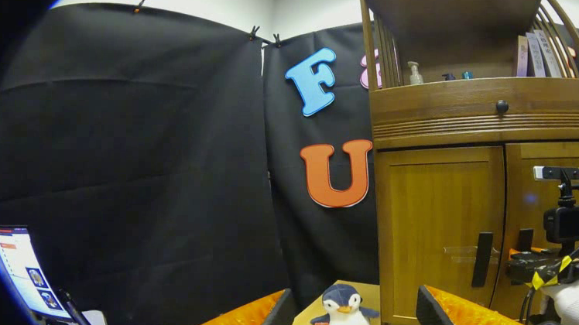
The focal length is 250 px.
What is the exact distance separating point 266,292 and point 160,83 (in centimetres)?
104.1

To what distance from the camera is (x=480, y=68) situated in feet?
1.870

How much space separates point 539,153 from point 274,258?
104.7 cm

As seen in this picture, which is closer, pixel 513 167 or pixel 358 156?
pixel 513 167

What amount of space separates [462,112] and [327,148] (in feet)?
2.109

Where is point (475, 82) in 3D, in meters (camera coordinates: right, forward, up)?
(0.331, 0.346, 0.186)

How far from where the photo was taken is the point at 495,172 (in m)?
0.327

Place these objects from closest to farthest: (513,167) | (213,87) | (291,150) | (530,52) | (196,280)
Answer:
(513,167) < (530,52) < (196,280) < (213,87) < (291,150)

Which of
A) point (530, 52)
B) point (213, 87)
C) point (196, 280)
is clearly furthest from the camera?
point (213, 87)

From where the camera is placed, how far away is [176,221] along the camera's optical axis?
79.1 cm

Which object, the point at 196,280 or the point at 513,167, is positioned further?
the point at 196,280

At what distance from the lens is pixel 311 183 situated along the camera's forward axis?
3.316ft

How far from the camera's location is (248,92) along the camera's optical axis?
1068mm

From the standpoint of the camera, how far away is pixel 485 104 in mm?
334

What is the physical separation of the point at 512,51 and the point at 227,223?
49.48 inches

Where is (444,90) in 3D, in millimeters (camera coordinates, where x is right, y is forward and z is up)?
(284, 388, 168)

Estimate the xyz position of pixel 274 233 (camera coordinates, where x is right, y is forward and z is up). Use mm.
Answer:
(-77, 1055, -349)

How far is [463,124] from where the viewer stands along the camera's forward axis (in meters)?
0.364

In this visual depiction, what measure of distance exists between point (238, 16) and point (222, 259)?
152.5cm

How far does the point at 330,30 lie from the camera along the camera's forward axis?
3.310 ft

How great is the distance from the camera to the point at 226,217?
92.1 cm

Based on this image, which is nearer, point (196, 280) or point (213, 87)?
point (196, 280)

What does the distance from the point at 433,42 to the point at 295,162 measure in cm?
76.4
